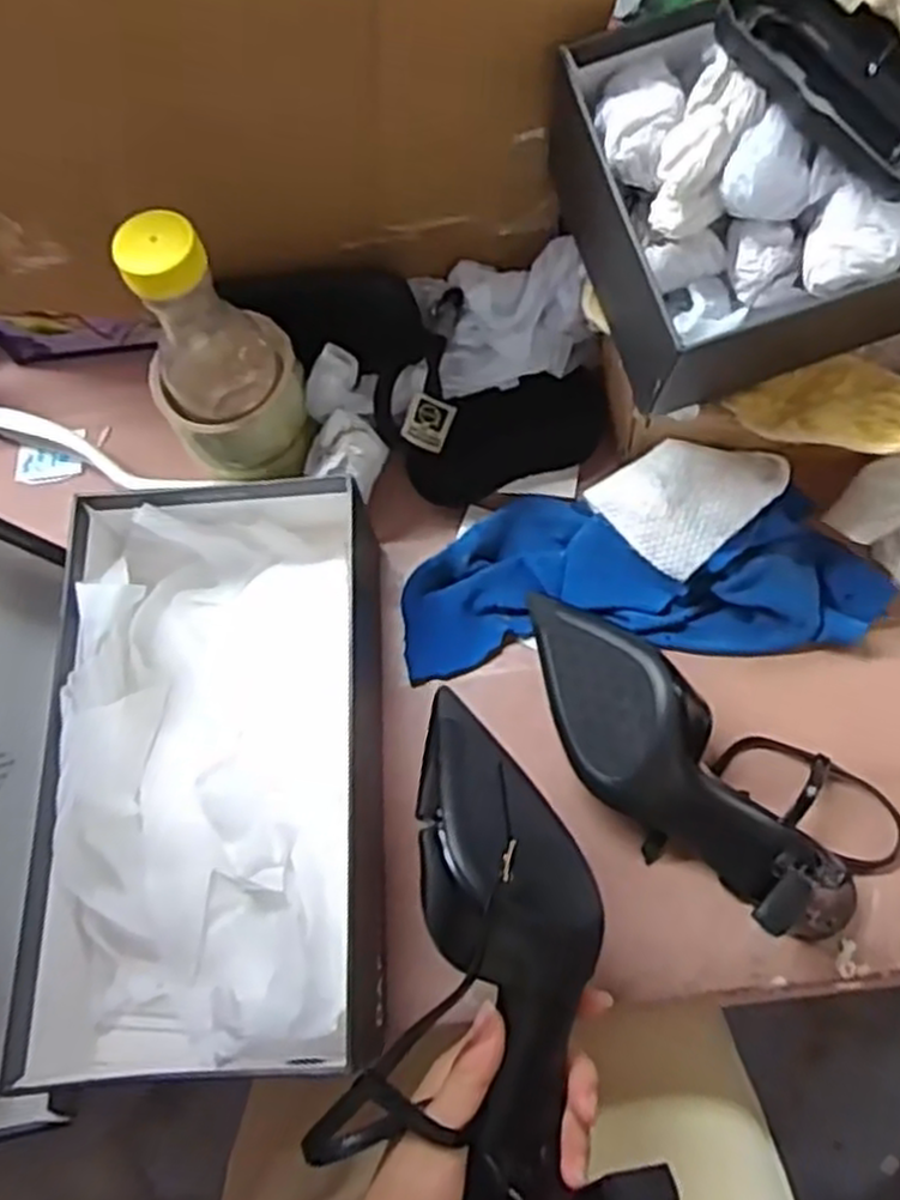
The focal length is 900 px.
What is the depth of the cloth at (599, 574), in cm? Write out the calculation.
Edge pixels: (402, 615), (888, 574)
Actual size ~ 29.1 cm
Size in pixels = sqrt((888 - 402)**2 + (615 - 574)**2) = 488 px
Depth = focal length * actual size / size in pixels = 900 * 29.1 / 488 = 53.7 cm
